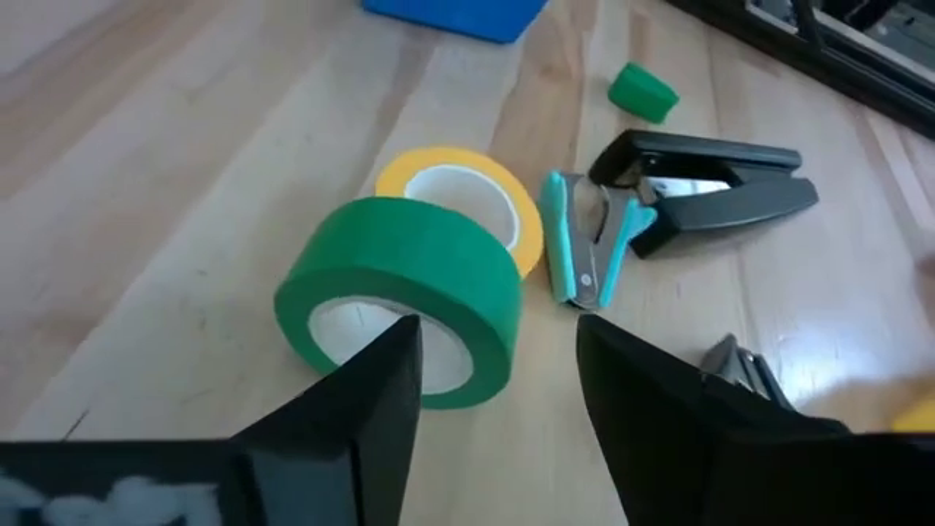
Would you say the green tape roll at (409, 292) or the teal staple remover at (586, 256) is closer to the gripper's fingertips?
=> The green tape roll
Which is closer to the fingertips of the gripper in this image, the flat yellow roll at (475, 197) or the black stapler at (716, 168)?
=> The flat yellow roll
